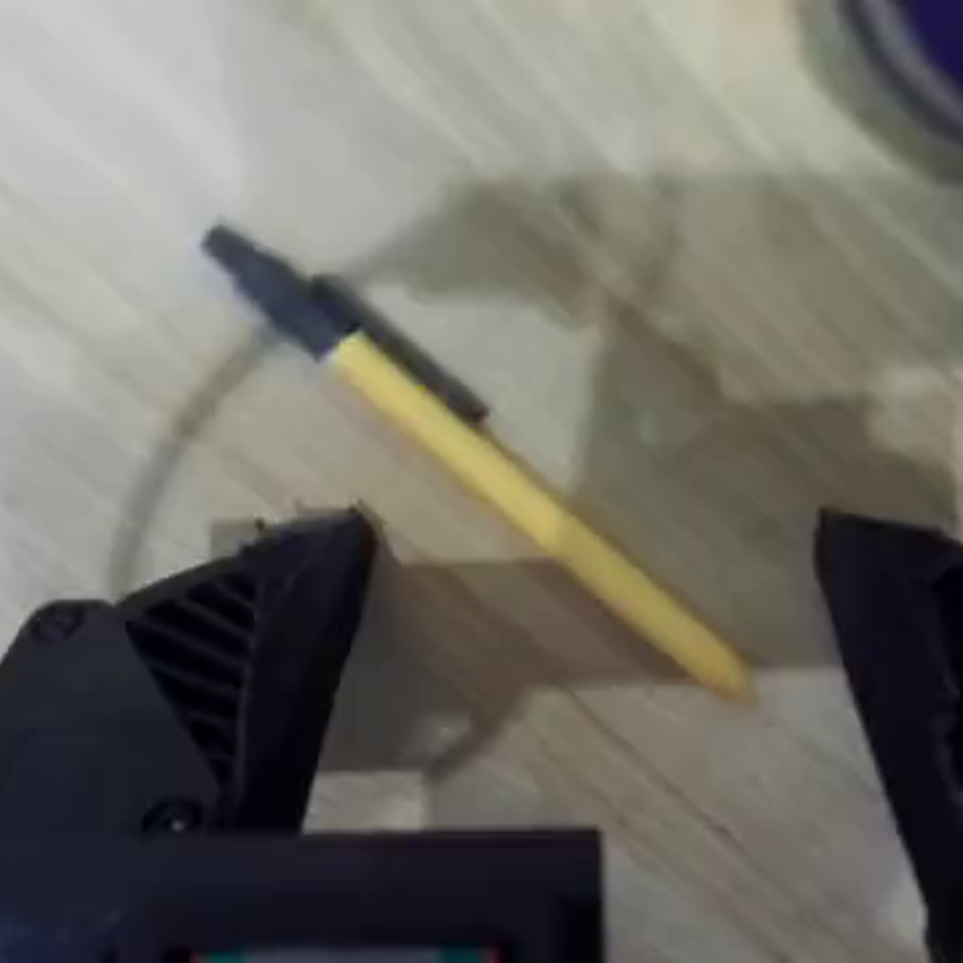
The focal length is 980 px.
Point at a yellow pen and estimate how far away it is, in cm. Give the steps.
Location: (311, 308)
Opposite edges: (217, 229), (748, 677)
Size in pixels = √((748 − 217)² + (677 − 229)²) = 695 px
Actual size ≈ 14.3 cm
Depth = focal length × actual size / size in pixels = 980 × 14.3 / 695 = 20.2 cm
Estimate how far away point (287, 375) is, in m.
0.203
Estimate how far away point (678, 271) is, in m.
0.202
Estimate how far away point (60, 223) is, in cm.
19.8
